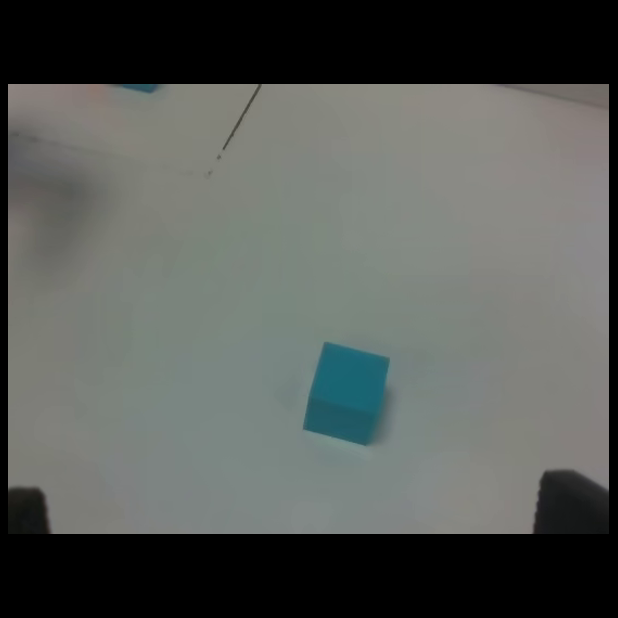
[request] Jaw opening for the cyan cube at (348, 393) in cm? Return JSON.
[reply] {"answer_cm": 4.2}
